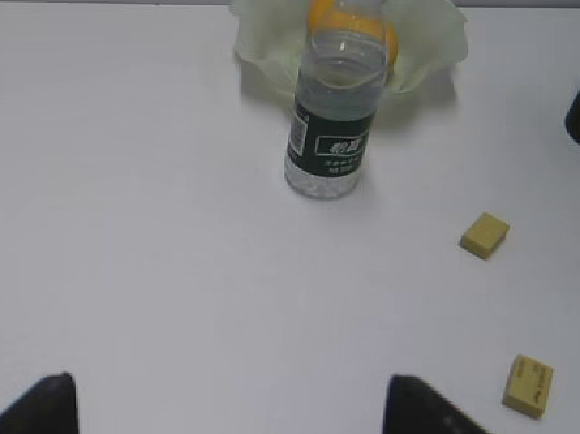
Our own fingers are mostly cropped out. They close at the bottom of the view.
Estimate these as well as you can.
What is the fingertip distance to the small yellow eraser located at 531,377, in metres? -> 0.328 m
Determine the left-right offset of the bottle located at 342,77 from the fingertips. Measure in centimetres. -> right: 8.0 cm
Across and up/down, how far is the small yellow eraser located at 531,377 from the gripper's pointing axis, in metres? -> right: 0.186 m / down: 0.137 m
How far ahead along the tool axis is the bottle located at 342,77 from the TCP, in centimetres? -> 33.5 cm
